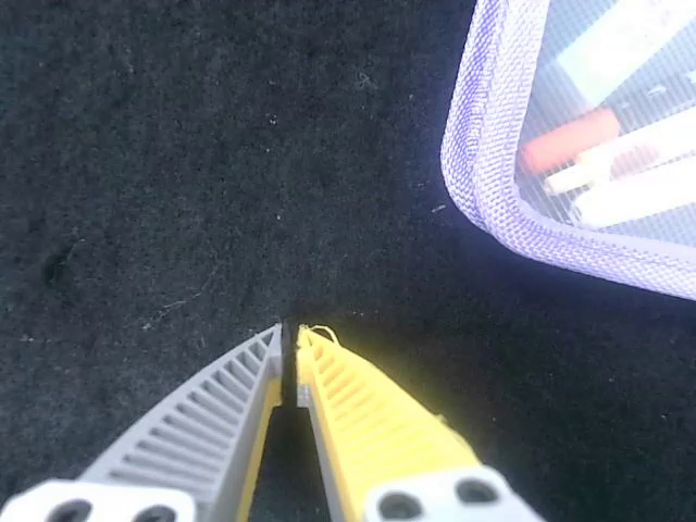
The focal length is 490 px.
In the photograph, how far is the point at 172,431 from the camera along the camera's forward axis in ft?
0.307

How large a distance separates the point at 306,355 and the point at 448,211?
5.9cm

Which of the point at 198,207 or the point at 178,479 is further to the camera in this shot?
the point at 198,207

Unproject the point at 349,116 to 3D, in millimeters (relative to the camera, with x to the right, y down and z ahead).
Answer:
(4, -40, 144)

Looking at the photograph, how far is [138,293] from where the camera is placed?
0.138 meters

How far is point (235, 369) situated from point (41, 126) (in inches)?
3.55

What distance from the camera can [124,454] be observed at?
0.288 ft

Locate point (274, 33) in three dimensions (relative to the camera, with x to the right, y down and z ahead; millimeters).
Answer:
(-18, -64, 145)

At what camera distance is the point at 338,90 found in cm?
14.4

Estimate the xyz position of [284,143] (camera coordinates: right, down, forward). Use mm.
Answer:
(-15, -32, 143)

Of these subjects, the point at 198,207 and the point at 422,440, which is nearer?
the point at 422,440

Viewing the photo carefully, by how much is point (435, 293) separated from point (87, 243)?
9.9cm

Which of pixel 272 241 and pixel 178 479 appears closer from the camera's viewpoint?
pixel 178 479

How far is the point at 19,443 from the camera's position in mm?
134

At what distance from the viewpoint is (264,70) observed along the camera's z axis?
0.144 m

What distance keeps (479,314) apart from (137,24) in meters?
0.129

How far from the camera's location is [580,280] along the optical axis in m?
0.143

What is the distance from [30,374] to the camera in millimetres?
135

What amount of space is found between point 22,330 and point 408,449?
0.110 meters

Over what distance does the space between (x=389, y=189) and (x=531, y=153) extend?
1.59 inches

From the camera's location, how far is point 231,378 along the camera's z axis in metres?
0.111
